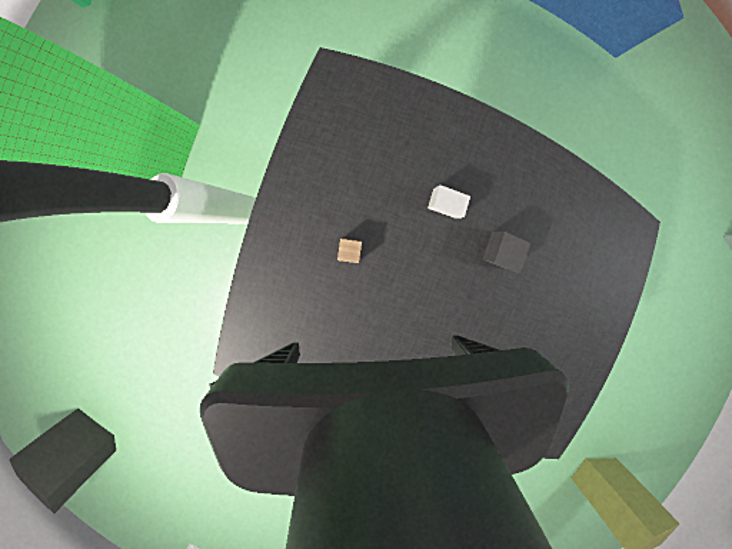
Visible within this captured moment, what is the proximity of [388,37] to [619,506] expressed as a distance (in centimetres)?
284.5

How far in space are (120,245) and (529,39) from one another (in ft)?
7.826

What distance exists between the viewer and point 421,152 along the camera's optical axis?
1.509 feet

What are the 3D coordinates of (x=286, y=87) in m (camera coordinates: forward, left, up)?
(1.127, 0.348, 0.818)

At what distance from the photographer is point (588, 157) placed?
1.171 metres

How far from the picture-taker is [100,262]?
1.230m

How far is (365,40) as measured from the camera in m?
1.094

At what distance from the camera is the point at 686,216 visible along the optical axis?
3.958 ft

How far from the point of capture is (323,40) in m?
1.092

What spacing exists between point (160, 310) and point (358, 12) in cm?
175.0

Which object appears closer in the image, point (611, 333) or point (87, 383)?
point (611, 333)

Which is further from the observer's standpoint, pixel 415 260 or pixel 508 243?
pixel 415 260

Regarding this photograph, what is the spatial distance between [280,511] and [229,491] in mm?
351

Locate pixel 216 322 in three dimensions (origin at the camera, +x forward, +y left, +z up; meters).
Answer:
(1.277, 0.691, -0.222)

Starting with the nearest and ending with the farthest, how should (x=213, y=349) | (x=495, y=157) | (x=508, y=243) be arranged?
(x=508, y=243) → (x=495, y=157) → (x=213, y=349)

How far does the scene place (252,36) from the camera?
3.535 ft

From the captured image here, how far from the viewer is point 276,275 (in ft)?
1.599
